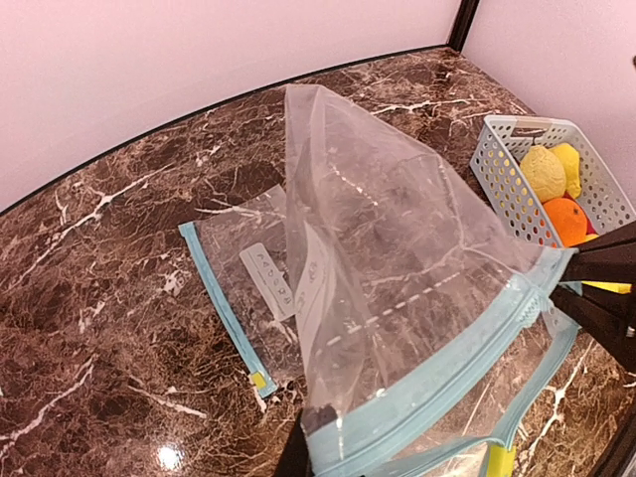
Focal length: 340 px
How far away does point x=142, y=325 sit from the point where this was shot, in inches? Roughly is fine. 12 in
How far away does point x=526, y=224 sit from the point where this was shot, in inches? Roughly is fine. 14 in
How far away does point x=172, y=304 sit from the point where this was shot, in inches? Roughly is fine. 13 in
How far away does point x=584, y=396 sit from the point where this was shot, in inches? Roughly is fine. 11 in
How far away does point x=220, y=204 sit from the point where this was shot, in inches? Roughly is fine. 15 in
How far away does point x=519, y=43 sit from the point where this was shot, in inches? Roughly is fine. 22 in
